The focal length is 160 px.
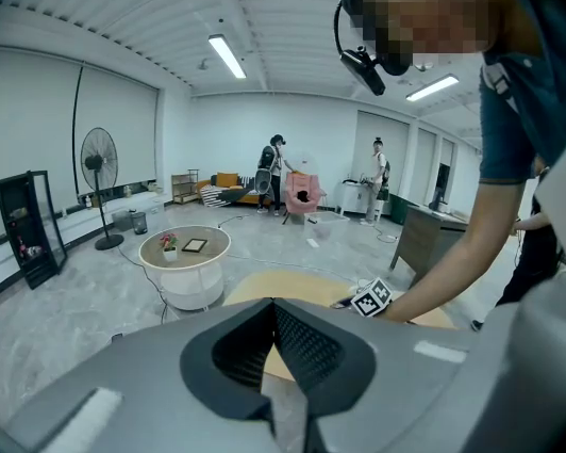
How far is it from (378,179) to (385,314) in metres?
3.338

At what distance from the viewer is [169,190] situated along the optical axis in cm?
317.0

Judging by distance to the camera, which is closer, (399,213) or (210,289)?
(210,289)

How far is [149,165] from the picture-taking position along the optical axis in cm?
261.2

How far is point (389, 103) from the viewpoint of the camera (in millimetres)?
2856

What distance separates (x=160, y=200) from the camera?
2.821 m

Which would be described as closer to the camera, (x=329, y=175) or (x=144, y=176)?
(x=144, y=176)

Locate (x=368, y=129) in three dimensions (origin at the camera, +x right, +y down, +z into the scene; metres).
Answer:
(2.152, -2.393, 3.356)

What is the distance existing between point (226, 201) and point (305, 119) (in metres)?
2.664

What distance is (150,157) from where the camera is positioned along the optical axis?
258.6 cm

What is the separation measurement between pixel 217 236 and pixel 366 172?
3953 mm

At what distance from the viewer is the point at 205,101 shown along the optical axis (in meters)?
3.169

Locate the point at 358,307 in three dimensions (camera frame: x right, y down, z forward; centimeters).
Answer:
(20.2, 21.7, 38.4)

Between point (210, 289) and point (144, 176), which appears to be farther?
point (144, 176)

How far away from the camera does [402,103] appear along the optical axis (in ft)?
9.161

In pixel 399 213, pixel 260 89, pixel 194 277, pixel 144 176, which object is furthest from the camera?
pixel 399 213

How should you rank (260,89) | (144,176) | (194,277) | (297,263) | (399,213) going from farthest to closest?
(399,213)
(260,89)
(144,176)
(297,263)
(194,277)

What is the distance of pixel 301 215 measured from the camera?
3.354m

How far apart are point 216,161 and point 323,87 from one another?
312.3 centimetres

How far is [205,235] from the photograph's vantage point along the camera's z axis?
1.142 m

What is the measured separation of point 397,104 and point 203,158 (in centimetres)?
505.5

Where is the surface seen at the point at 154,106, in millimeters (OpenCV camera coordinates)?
(-2658, -2523, 2259)

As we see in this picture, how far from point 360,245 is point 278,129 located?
3.086 meters
